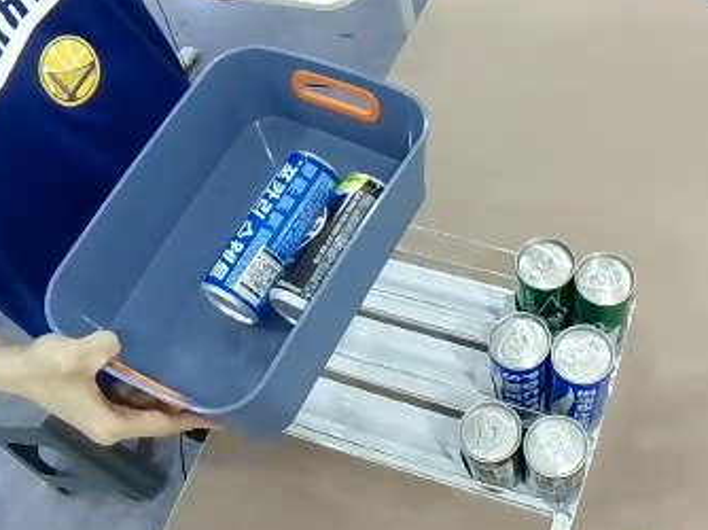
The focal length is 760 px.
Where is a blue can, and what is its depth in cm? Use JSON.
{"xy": [270, 234], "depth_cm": 54.9}
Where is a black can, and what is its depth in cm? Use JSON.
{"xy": [333, 230], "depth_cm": 56.5}
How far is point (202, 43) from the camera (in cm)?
230.3
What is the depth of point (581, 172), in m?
0.847
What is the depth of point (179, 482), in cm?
171.3
